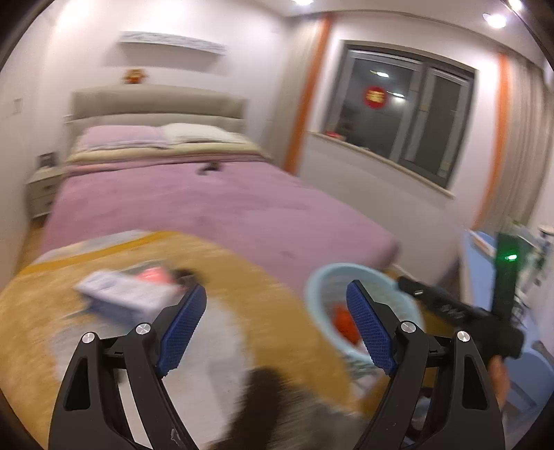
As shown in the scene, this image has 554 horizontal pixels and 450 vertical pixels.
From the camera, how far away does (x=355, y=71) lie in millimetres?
1761

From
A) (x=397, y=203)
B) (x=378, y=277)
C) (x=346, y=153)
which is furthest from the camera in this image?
(x=346, y=153)

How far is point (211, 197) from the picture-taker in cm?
101.9

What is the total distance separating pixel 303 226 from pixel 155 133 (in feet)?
4.330

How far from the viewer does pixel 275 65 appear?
2.187m

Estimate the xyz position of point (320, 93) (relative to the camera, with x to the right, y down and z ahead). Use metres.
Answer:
(0.488, -1.543, 2.036)

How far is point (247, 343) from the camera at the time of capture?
23.7 cm

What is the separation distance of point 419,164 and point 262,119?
6.448 feet

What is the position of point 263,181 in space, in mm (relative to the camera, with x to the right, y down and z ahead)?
(-92, -331, 1427)

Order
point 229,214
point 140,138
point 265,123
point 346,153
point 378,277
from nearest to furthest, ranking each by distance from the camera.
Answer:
point 378,277 < point 229,214 < point 140,138 < point 346,153 < point 265,123

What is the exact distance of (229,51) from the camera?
1.732 meters

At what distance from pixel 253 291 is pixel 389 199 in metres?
1.843

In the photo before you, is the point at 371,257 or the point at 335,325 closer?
the point at 335,325

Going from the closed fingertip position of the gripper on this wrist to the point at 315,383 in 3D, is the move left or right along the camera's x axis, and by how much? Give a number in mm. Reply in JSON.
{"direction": "right", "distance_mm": 47}

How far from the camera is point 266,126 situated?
103.45 inches

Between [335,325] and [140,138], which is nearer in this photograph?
[335,325]

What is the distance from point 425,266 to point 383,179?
0.894 meters

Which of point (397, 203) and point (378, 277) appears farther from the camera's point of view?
point (397, 203)

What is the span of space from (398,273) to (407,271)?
9.8 cm

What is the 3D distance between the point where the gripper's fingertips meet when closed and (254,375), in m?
0.153

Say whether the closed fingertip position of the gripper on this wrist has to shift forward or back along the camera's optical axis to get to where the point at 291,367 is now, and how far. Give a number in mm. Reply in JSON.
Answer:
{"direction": "forward", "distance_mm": 89}

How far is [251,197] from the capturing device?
1124 mm

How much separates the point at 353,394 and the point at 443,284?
1795 mm

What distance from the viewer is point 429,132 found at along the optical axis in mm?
1423

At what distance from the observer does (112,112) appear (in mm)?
1221

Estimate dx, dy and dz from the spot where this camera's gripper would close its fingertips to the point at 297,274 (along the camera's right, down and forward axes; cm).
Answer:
(6.7, 10.9, 54.2)

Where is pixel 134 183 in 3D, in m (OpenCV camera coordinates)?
(-0.783, -0.255, 0.964)
